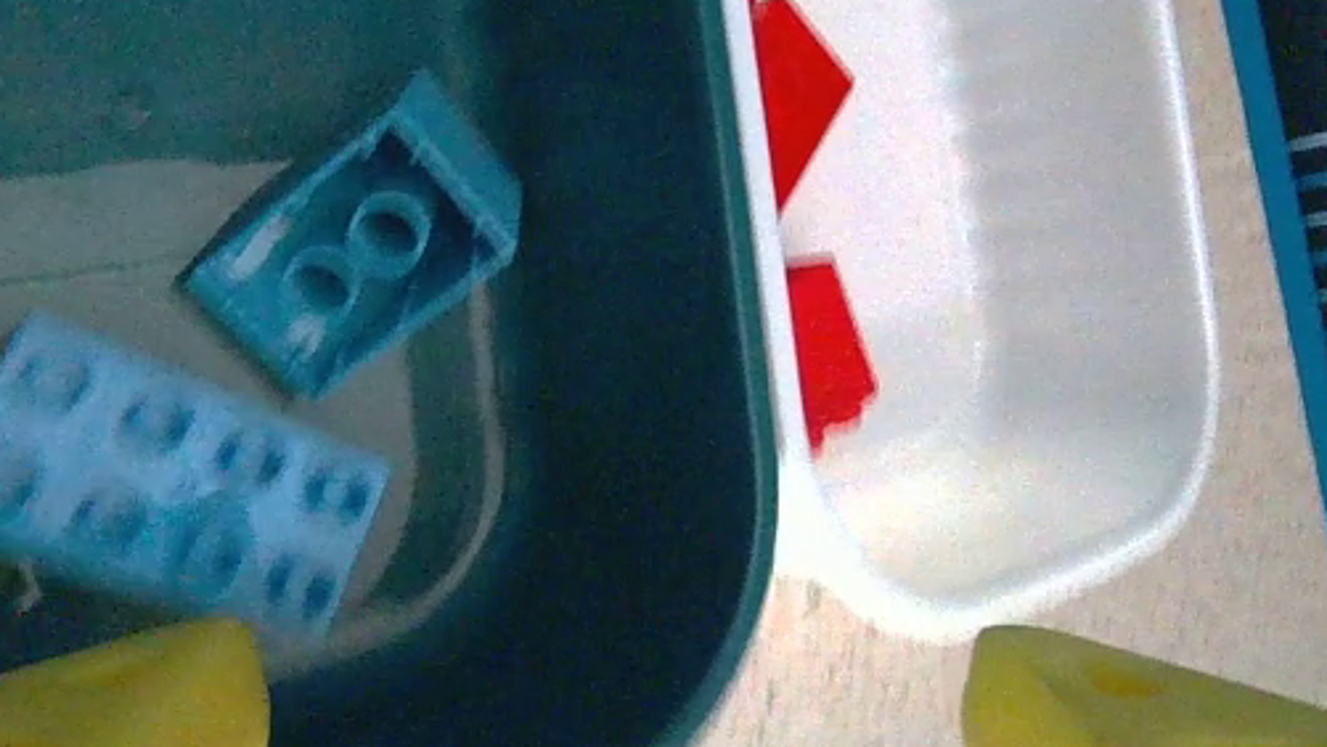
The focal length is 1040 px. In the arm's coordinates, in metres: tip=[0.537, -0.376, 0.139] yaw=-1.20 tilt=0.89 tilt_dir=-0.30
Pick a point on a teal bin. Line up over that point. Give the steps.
Teal bin: at (626, 139)
Spot straight below the gripper: (271, 591)
Offset right in the picture: about 0.053 m
Offset up in the picture: about 0.080 m
Picture right, in the arm's axes = (cos(yaw), sin(yaw)) = (cos(-1.20), sin(-1.20)) = (0.362, -0.932)
Picture up, in the arm's axes = (-sin(yaw), cos(yaw)) = (0.932, 0.362)
Move = offset right * picture right + offset up * picture up = 0.053 * (0.362, -0.932) + 0.080 * (0.932, 0.362) = (0.094, -0.020) m
New position = tip + move = (0.537, -0.376) + (0.094, -0.020) = (0.631, -0.396) m
Distance to move = sqrt(0.094^2 + (-0.020)^2) = 0.096 m
Already lined up (within 0.02 m)? 0.096 >= 0.02, so no
